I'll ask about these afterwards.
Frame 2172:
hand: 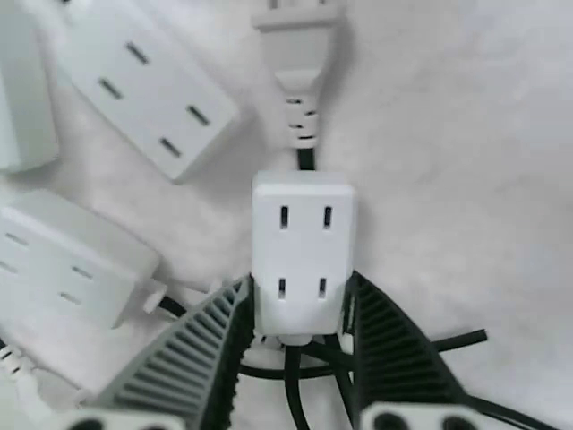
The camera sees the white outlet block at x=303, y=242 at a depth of 0.116 m.
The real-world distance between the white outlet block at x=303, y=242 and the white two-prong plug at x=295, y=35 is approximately 0.056 m.
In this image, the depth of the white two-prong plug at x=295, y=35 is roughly 0.109 m.
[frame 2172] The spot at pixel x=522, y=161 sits 0.121 m from the camera.
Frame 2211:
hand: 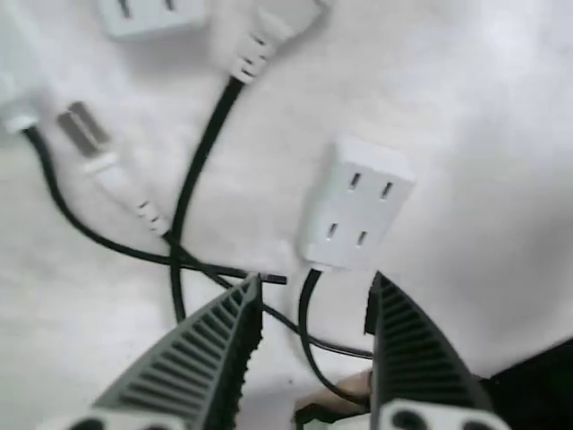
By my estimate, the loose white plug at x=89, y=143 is 0.138 m from the camera.
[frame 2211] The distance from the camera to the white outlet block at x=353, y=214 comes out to 0.154 m.
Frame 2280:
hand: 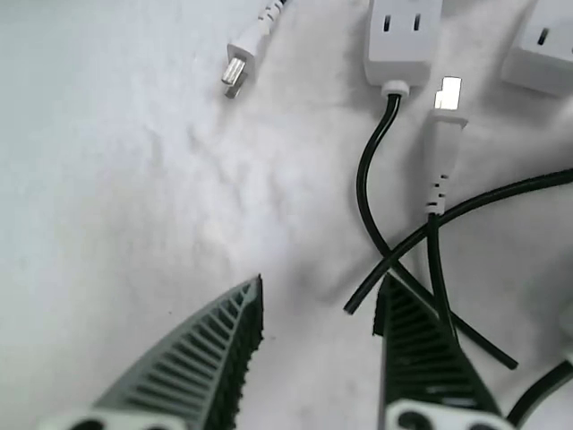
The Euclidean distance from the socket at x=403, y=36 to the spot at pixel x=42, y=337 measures 0.189 m.
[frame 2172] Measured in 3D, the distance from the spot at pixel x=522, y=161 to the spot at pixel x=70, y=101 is 0.137 m.
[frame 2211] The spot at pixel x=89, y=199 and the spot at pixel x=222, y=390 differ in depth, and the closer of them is the spot at pixel x=222, y=390.
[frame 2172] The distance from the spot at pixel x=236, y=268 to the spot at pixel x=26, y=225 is 0.069 m.
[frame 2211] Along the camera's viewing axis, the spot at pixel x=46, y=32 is 0.117 m out.
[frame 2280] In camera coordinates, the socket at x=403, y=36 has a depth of 0.145 m.
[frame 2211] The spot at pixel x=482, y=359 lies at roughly 0.221 m from the camera.
